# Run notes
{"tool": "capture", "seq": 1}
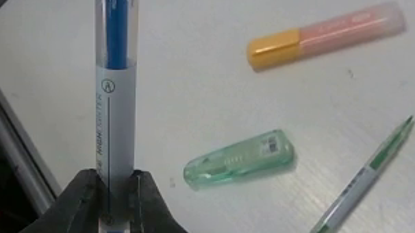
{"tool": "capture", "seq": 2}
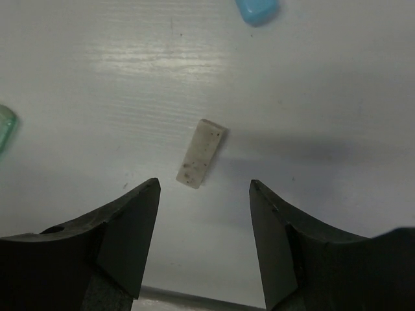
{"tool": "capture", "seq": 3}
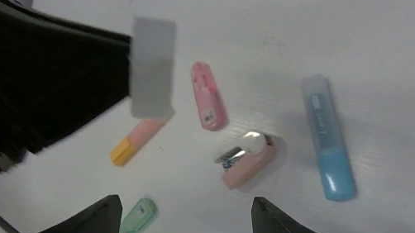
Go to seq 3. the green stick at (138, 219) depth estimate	41.6 cm
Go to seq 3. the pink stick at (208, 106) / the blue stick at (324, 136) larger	the blue stick
